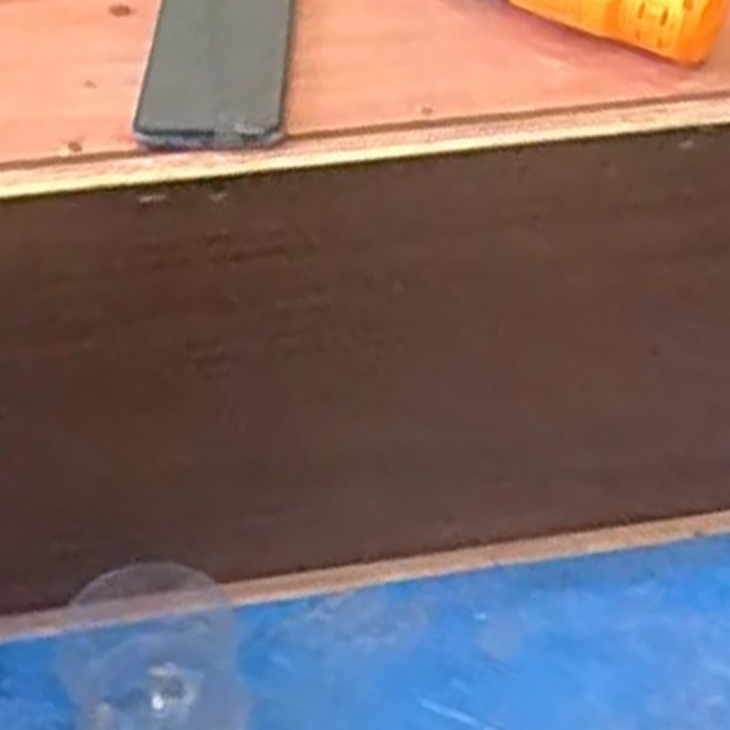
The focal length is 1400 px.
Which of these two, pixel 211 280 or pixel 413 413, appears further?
pixel 413 413

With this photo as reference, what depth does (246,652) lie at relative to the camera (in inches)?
34.20

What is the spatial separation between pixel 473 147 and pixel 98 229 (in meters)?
0.186

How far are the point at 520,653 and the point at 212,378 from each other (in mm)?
260

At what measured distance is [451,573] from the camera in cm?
89.7

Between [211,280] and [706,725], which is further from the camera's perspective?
[706,725]

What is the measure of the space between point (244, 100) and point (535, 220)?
6.57 inches

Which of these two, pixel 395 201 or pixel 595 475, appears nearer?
pixel 395 201

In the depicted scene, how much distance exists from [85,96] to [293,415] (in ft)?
0.718

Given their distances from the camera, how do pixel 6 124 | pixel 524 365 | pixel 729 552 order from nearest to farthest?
pixel 6 124
pixel 524 365
pixel 729 552

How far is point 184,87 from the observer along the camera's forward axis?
0.709 meters

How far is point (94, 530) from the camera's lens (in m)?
0.812

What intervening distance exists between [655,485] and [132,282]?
39.4cm

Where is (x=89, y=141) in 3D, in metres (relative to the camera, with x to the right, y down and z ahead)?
(-0.135, -0.110, 0.683)

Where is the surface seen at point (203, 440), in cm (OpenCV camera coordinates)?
(-9.2, 4.2, 80.3)

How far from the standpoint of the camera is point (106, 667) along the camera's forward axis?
84.1 centimetres

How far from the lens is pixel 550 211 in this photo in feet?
2.403

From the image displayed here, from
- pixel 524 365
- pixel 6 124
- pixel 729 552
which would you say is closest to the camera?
pixel 6 124

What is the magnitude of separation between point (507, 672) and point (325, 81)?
376mm

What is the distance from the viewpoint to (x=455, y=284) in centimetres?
76.7

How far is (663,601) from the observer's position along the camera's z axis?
34.65 inches

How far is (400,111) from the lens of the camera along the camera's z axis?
0.686 metres

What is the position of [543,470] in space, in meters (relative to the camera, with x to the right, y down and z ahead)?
(0.111, 0.065, 0.874)
